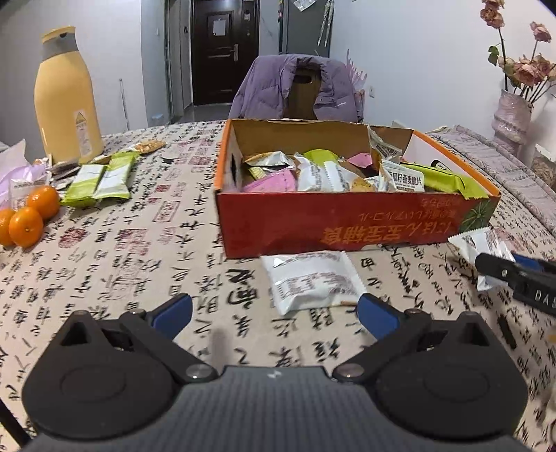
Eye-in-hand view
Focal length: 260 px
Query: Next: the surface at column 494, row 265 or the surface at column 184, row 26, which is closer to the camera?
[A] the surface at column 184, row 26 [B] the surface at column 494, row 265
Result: [B]
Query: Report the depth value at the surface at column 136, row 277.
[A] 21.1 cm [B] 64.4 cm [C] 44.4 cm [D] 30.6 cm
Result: [A]
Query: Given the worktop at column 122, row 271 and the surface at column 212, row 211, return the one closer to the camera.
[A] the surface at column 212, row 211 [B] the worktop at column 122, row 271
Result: [B]
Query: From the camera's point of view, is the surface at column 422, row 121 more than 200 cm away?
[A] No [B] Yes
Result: [A]
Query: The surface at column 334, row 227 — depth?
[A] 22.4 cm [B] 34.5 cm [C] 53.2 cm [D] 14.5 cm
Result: [A]
